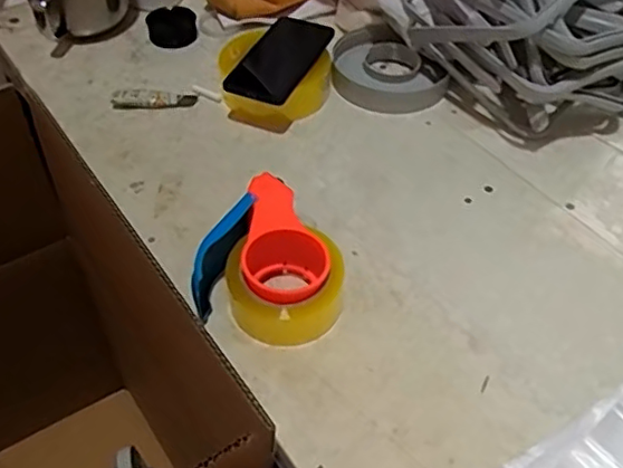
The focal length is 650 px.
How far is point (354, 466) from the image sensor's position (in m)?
0.514

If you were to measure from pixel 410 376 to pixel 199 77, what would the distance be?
1.775 feet

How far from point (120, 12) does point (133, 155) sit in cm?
28.2

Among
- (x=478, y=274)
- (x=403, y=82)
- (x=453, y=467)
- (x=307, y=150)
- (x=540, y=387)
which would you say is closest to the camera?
(x=453, y=467)

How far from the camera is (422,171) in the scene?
0.747 metres

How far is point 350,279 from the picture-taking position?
0.641 meters

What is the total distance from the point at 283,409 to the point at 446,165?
0.357 metres

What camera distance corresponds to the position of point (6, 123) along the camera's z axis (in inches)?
28.75

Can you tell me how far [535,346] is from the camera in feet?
1.945

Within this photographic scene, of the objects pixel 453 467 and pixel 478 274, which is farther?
pixel 478 274

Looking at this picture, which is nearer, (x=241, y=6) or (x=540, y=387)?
(x=540, y=387)

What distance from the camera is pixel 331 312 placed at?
0.585 meters

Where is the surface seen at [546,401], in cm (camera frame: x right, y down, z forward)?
(20.0, 14.2, 55.5)

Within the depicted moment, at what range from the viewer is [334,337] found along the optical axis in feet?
1.956

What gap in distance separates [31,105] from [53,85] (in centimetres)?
13.7

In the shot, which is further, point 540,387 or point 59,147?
point 59,147

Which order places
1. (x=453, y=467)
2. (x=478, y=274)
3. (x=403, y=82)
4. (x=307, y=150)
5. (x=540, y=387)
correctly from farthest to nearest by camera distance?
(x=403, y=82) > (x=307, y=150) > (x=478, y=274) > (x=540, y=387) > (x=453, y=467)

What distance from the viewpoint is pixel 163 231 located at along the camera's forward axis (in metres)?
0.672

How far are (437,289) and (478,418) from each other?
136 millimetres

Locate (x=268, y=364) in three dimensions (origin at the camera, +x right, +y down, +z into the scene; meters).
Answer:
(-0.038, 0.116, 0.576)

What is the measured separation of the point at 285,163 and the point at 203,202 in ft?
0.362

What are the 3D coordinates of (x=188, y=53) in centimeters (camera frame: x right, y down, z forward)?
(-17.5, -25.6, 91.7)

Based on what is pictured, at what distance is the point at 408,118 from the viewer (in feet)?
2.668
